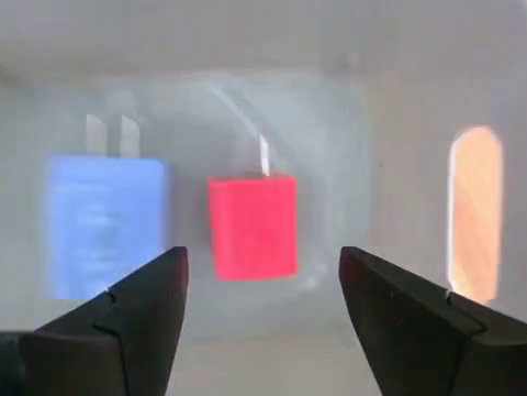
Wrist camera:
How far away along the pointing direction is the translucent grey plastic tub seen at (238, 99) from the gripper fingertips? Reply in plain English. The forward distance from the fingertips along the approach axis to the translucent grey plastic tub seen at (238, 99) is 7.7cm.
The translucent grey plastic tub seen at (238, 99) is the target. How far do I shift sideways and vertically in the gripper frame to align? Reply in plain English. The sideways and vertical offset from the gripper's axis to the translucent grey plastic tub seen at (238, 99) is 0.6cm left and 4.2cm up.
